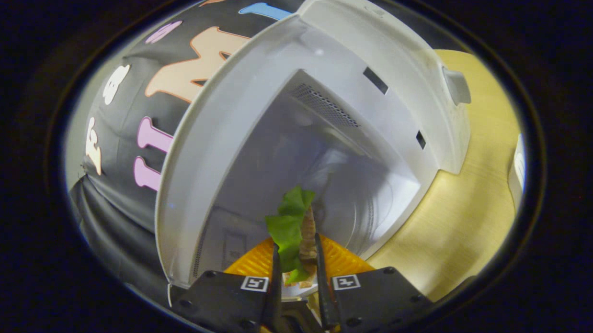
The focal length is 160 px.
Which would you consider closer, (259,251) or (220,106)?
(220,106)

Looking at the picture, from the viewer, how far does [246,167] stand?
346 millimetres

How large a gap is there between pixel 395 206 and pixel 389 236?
49mm

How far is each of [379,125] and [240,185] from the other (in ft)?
1.074

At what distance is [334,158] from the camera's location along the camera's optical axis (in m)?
0.276

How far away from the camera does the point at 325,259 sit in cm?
8.6

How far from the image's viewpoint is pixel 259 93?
6.9 cm

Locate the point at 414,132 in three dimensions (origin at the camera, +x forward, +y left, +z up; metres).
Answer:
(0.103, -0.103, 0.035)

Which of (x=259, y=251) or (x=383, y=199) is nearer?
(x=259, y=251)

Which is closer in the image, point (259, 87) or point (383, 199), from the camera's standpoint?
point (259, 87)

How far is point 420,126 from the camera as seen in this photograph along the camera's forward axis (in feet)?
0.325

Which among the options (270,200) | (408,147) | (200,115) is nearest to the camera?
(200,115)

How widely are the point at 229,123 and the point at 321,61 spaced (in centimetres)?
6.4

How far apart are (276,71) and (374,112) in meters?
0.069

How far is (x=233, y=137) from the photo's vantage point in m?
0.073

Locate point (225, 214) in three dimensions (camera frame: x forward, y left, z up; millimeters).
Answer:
(335, 176, -134)

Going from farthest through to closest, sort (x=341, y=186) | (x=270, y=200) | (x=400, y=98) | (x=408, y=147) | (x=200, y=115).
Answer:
(x=270, y=200)
(x=341, y=186)
(x=408, y=147)
(x=400, y=98)
(x=200, y=115)

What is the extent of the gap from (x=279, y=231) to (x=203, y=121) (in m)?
0.101

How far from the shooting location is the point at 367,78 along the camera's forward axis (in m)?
0.076

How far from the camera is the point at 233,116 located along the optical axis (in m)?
0.069

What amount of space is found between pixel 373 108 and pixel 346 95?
0.91 inches

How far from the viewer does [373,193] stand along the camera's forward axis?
0.183 metres

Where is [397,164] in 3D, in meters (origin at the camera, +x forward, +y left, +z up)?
(0.135, -0.104, 0.003)
